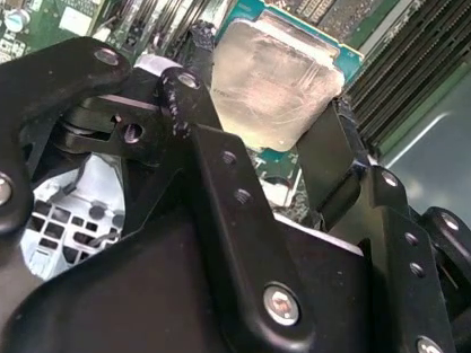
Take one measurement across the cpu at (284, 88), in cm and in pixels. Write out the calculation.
Real span ≈ 4.1 cm
Edges: (214, 49), (323, 110)
Span in the image = √((323 − 214)² + (110 − 49)²) = 125 px
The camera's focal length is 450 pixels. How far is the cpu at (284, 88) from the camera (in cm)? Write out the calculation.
Distance = focal length × real span ÷ span in the image = 450 × 4.1 ÷ 125 = 14.8 cm
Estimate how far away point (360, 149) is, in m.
0.131
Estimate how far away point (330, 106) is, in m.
0.147
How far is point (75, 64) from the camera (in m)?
0.095
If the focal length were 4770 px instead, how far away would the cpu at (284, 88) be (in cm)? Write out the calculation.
Distance = focal length × real span ÷ span in the image = 4770 × 4.1 ÷ 125 = 156.5 cm
